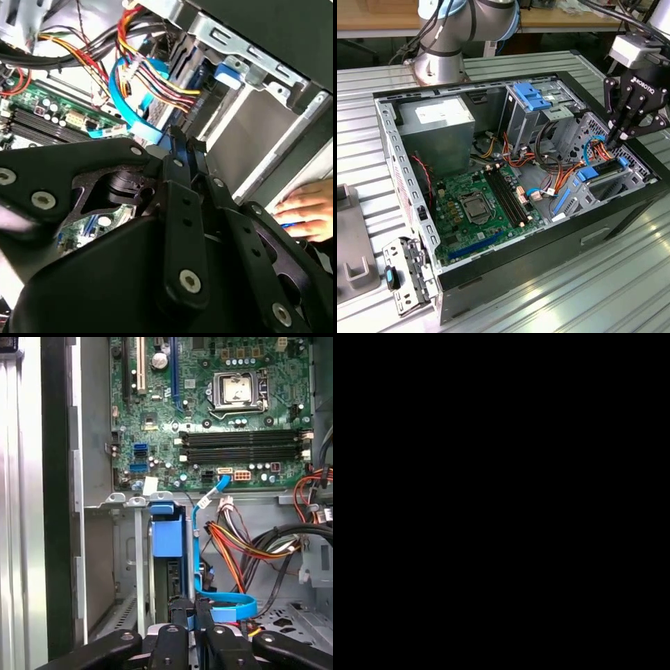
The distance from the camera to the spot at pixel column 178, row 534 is 205 mm.
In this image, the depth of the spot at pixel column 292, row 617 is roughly 316 mm.
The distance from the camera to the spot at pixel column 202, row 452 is 343 mm.
